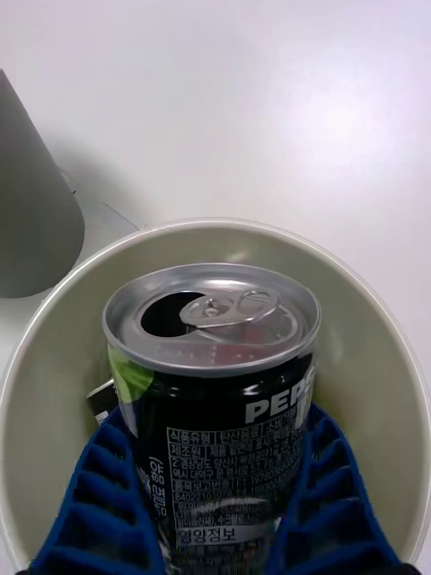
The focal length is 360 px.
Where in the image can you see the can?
(224, 432)

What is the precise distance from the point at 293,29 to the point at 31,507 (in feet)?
2.022

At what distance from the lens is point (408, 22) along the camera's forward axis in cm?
50.5

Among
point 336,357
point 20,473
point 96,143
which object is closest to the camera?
point 20,473

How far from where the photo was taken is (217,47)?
19.30 inches

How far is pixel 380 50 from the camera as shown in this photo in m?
0.493

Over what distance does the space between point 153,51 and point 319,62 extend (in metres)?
0.233

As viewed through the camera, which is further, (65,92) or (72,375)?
(65,92)

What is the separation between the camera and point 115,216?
0.434 m

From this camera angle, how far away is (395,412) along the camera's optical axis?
0.611ft

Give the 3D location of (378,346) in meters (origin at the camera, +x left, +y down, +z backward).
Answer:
(-0.090, 0.030, -0.190)

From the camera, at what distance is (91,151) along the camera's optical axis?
0.455 metres

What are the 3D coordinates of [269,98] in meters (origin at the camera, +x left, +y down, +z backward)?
(-0.078, -0.259, -0.474)

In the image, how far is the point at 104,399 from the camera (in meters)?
0.230

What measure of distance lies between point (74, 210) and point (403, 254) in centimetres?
38.7

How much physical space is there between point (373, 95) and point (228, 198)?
0.828 ft

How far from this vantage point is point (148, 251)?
19.6 cm
